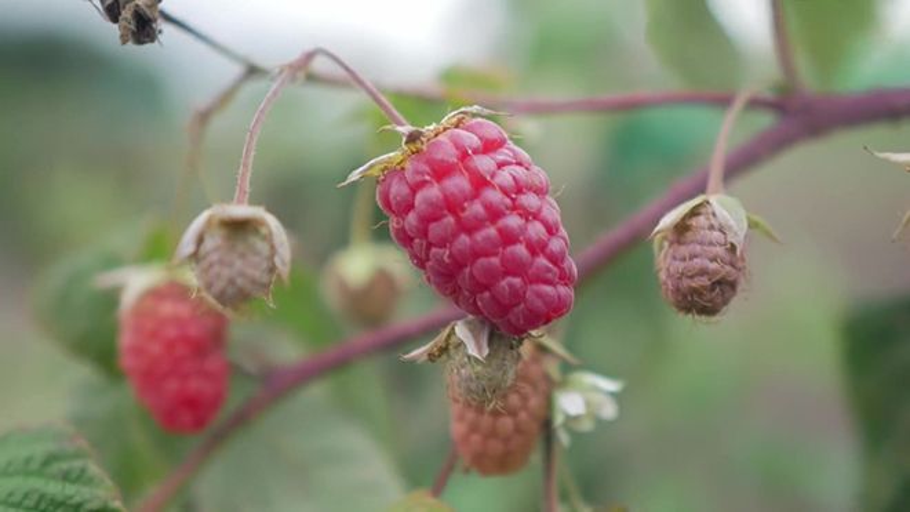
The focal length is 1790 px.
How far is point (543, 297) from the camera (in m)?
0.188
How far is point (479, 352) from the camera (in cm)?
19.3
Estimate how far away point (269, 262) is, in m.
0.200
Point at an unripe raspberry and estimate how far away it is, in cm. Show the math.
Location: (479, 222)
Edge pixels: (410, 134), (556, 316)
Span in the image = sqrt((556 - 410)^2 + (316 - 134)^2) = 233 px
Actual span: about 2.5 cm
Depth = focal length * actual span / span in the image = 1790 * 2.5 / 233 = 19.2 cm
